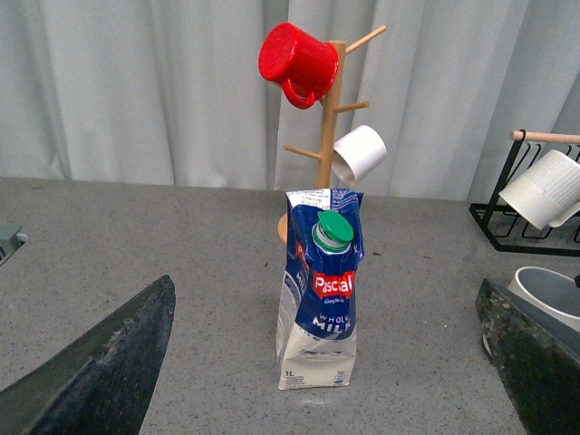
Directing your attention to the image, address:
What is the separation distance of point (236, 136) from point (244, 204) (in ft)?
0.41

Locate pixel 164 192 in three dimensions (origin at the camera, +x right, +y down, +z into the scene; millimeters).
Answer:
(-239, -59, 691)

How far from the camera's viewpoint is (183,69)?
0.60 m

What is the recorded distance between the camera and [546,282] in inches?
15.37

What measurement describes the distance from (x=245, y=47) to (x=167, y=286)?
0.57 metres

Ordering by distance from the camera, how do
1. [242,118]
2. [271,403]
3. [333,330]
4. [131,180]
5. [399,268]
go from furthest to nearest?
[131,180], [242,118], [399,268], [271,403], [333,330]

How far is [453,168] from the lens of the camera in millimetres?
691

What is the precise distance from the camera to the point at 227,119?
642mm

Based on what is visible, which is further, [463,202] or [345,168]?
[463,202]

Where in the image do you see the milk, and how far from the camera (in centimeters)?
(319, 289), 27.3 centimeters

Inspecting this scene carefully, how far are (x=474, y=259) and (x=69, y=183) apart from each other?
29.40 inches

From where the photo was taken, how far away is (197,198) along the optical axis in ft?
2.23

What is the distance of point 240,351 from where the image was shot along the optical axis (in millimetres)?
404

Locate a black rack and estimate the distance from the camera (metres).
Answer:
(488, 215), 0.630 metres

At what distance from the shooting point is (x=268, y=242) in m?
0.58

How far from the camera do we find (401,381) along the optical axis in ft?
1.27

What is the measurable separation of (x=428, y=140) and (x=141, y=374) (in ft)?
2.22

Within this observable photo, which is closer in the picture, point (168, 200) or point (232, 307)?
point (232, 307)

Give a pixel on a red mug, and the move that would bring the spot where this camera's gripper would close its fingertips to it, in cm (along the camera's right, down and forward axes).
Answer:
(296, 62), offset (-0.3, -19.6, 29.5)

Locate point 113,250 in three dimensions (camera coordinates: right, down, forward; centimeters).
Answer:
(-26.3, 4.1, 53.8)

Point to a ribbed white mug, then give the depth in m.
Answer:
(548,186), 0.515 m
